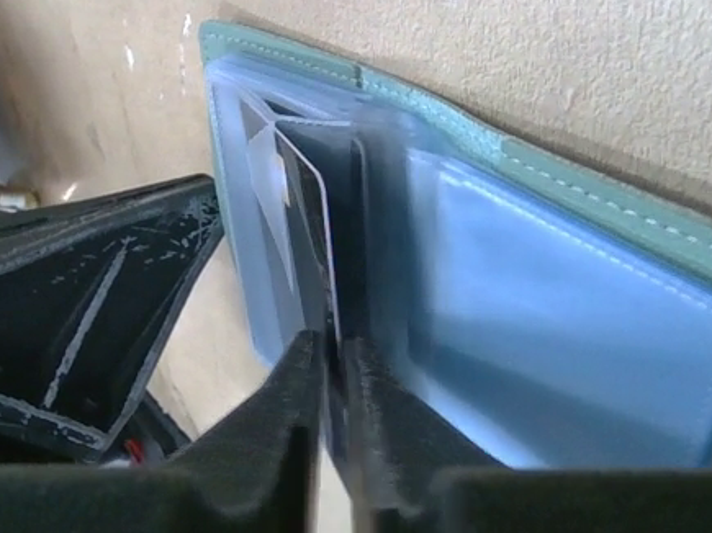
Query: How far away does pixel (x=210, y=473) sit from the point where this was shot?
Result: 7.5 centimeters.
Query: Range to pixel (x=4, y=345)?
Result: 18.5 centimeters.
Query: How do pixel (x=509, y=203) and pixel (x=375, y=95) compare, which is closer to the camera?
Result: Pixel (x=509, y=203).
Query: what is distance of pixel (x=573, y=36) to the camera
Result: 10.4 centimeters.
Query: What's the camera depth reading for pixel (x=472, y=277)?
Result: 12.7 centimeters.
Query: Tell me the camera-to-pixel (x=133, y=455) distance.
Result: 46.7 centimeters.
